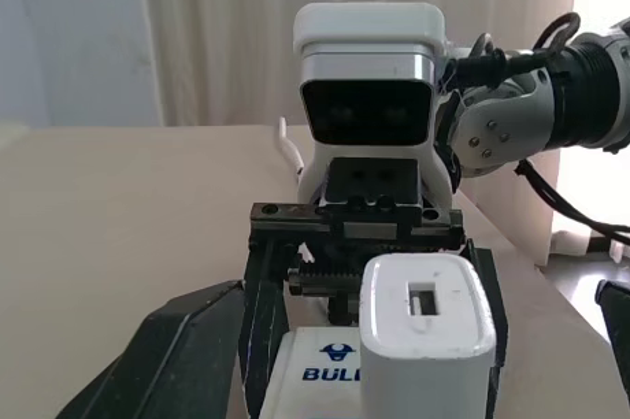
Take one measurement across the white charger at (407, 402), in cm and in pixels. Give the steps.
Real span ≈ 2.2 cm
Edge pixels: (362, 402), (485, 402)
Span in the image = 485 - 362 = 123 px
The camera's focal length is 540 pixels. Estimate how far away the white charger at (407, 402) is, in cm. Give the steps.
Distance = focal length · real span / span in the image = 540 · 2.2 / 123 = 9.7 cm
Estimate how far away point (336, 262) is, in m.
0.199
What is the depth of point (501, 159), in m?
0.294
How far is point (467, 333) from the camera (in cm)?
9.5
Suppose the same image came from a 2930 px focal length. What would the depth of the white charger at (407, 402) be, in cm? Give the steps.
Distance = focal length · real span / span in the image = 2930 · 2.2 / 123 = 52.4 cm
